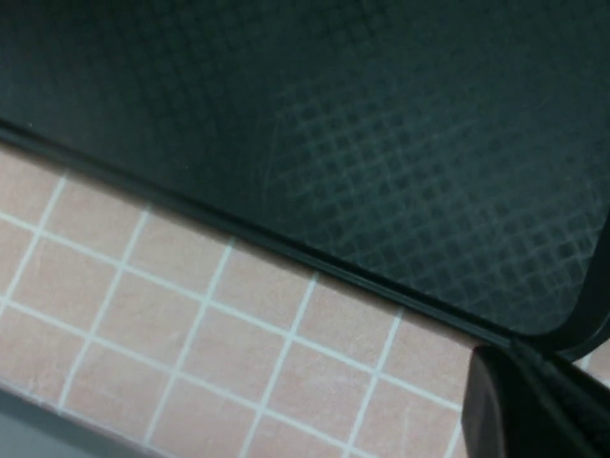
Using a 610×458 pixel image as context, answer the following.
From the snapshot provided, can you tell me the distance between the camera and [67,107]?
319 millimetres

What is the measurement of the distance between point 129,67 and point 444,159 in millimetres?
181

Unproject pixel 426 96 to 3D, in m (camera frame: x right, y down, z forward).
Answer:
(0.067, -0.073, 0.321)

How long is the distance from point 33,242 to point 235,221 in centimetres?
11.1

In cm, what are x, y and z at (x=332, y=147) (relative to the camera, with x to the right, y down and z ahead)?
(1.5, -4.5, 31.7)

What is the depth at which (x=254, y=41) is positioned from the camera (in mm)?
324

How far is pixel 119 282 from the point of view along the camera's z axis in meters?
0.312

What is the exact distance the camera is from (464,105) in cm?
32.1

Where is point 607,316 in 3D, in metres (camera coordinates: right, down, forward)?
(0.155, 0.045, 0.297)

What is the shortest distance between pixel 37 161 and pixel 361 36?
0.192m

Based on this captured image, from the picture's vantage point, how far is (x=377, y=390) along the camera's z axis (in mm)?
308

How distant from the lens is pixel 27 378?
1.002 feet

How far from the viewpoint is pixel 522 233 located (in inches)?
12.31

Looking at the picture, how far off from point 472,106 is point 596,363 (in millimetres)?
153

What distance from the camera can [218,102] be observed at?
320 millimetres

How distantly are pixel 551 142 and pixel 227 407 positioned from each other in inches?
8.91

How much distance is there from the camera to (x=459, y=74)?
0.323 meters
